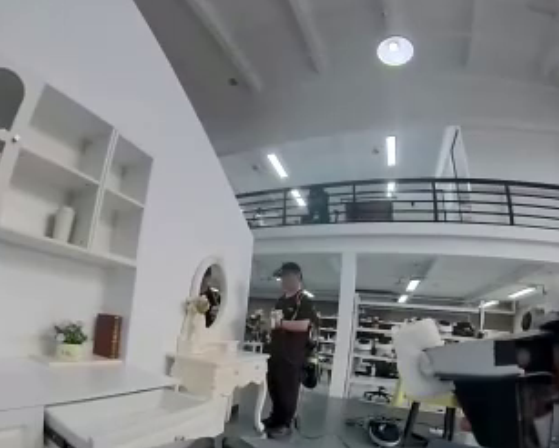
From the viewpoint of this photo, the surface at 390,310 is 477 centimetres away.
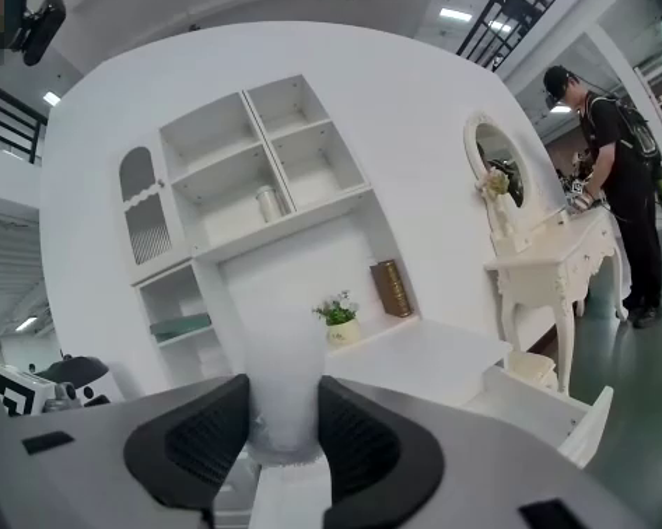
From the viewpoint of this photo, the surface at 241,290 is 87 centimetres away.
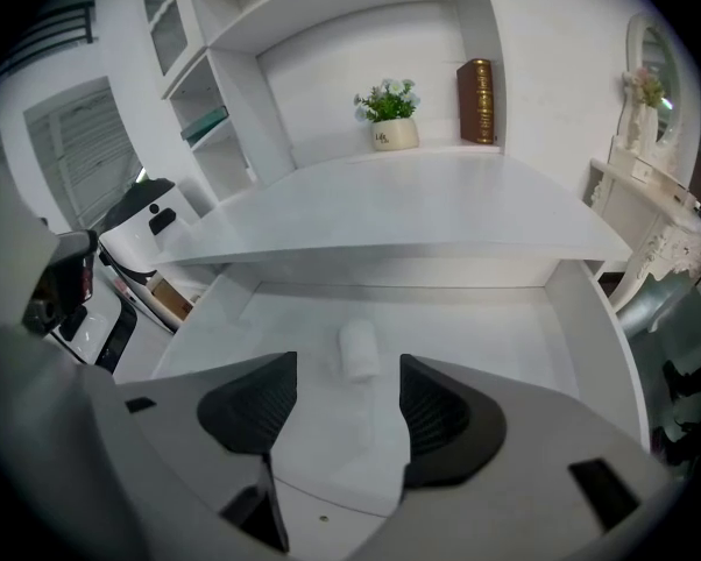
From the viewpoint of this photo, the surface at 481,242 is 13 centimetres away.
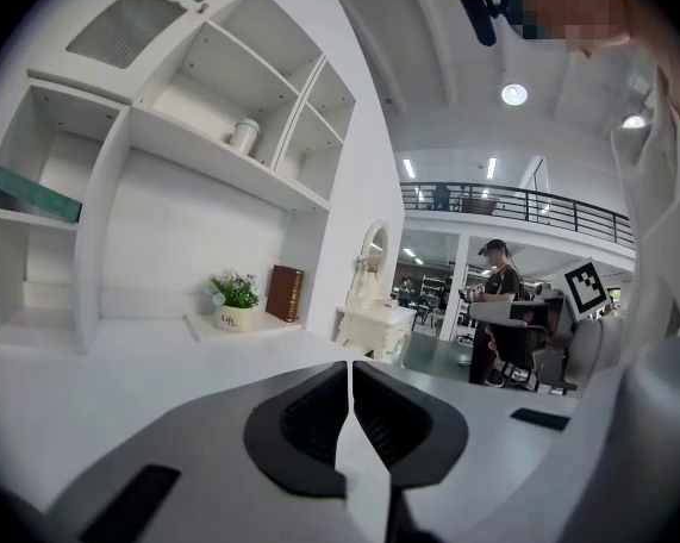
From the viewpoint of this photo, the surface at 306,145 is 74 centimetres away.
